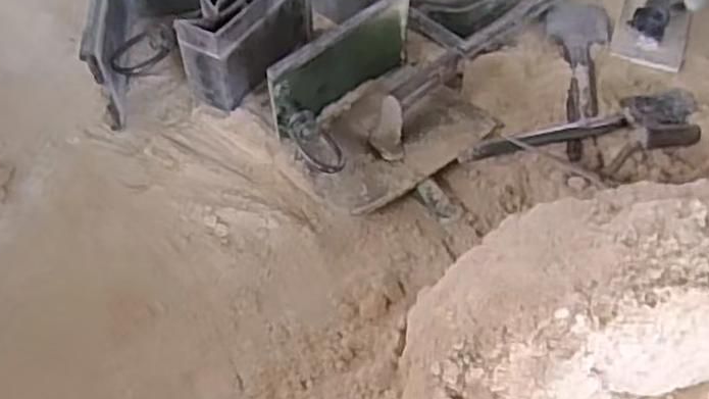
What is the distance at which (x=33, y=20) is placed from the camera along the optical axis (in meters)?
1.03

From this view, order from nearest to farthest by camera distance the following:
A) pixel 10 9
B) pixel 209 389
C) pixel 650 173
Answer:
pixel 209 389
pixel 650 173
pixel 10 9

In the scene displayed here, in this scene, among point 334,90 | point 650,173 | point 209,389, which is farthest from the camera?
point 334,90

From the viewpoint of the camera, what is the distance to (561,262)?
53.9cm

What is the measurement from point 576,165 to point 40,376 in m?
0.58

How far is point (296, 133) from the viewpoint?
0.77m

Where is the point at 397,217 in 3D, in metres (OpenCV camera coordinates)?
(0.045, 0.020, 0.788)

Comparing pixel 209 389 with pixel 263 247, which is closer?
pixel 209 389

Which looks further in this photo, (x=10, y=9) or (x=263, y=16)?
(x=10, y=9)

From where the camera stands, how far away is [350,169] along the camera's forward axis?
0.81m

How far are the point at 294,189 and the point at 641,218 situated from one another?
383 mm

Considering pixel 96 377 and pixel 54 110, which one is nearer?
pixel 96 377

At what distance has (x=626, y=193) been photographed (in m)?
0.62

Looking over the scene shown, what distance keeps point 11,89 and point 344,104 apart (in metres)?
0.44

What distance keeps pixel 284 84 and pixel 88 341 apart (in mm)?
321

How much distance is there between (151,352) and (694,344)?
0.47 metres

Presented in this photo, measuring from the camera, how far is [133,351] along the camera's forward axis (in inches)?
27.37

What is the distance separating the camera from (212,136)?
86.0cm

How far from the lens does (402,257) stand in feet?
2.50

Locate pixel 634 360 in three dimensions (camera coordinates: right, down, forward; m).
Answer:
(0.188, 0.109, 0.502)

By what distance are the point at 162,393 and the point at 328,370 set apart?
0.16m

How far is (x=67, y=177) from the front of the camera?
0.83 metres

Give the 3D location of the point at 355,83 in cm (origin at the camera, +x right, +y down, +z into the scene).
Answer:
(0.0, -13.5, 86.8)
